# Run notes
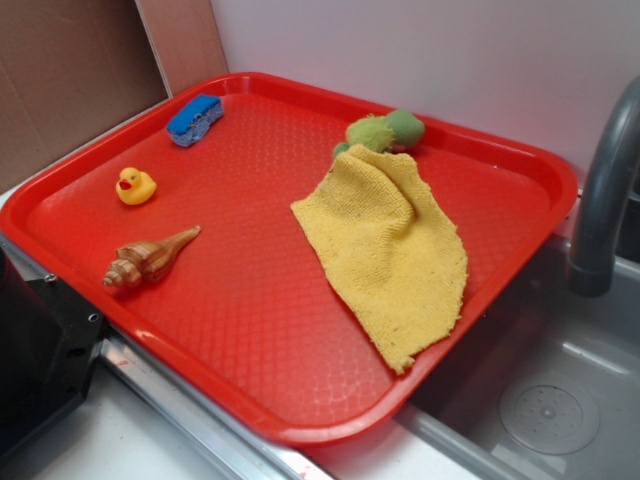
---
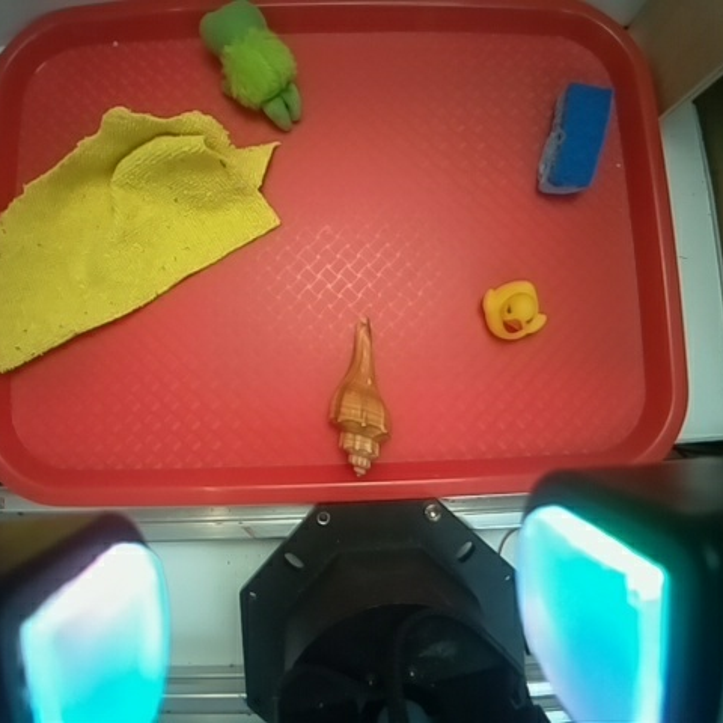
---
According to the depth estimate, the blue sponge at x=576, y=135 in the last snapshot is 29.1 cm from the camera.
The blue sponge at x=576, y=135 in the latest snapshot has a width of 3.3 cm.
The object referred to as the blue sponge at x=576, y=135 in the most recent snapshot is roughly 6.9 cm long.
